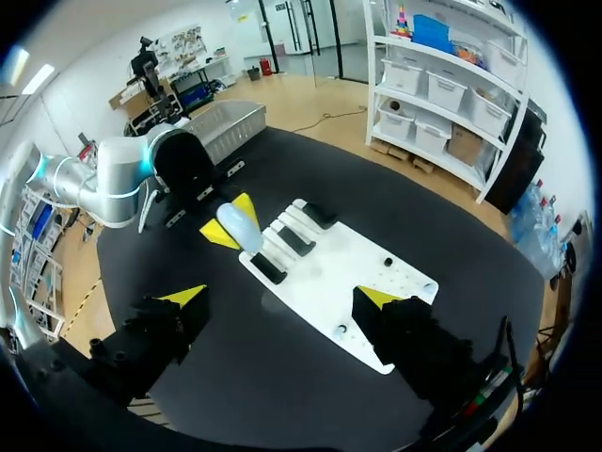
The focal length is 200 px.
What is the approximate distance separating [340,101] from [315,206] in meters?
2.526

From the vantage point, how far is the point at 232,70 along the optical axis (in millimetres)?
3603

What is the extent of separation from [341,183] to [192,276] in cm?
33.9

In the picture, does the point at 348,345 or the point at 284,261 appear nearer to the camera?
the point at 348,345

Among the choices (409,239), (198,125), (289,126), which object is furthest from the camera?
(289,126)

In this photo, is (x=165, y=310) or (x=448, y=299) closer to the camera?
(x=165, y=310)

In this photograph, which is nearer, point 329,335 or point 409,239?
point 329,335

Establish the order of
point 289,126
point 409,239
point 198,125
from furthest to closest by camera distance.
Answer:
point 289,126 → point 198,125 → point 409,239

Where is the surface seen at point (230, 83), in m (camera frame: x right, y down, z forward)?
(-1.297, -3.051, 3.552)

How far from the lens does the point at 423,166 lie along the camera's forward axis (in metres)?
1.318

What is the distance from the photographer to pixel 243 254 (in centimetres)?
32.5

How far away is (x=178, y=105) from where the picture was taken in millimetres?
2659

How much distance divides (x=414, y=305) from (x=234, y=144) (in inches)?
21.48

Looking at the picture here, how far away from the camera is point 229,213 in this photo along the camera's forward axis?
0.180 m

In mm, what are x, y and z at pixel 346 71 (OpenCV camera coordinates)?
(1021, -2638, 2697)

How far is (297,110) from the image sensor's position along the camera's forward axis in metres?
2.209

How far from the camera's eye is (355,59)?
2.430 metres

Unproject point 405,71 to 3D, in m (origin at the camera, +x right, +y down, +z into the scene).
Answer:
(0.793, -1.009, 0.886)

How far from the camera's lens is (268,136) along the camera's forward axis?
53.5 cm

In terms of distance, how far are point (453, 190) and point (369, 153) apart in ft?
2.652

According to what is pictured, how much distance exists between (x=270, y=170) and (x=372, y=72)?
132.1 cm

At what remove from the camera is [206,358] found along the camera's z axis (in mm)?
236

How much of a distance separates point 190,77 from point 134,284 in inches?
163.65
